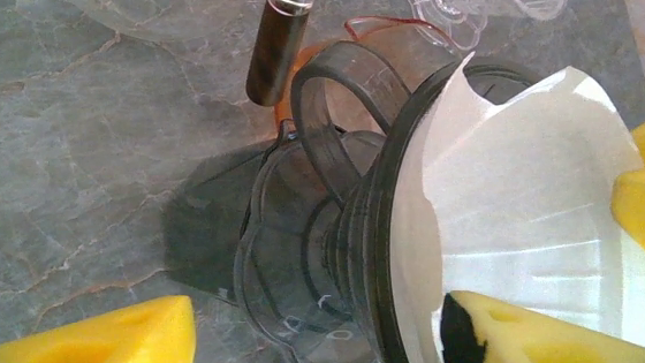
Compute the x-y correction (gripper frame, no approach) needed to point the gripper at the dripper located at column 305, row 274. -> left by 0.4cm and down by 3.7cm
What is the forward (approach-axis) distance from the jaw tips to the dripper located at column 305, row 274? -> 5.5cm
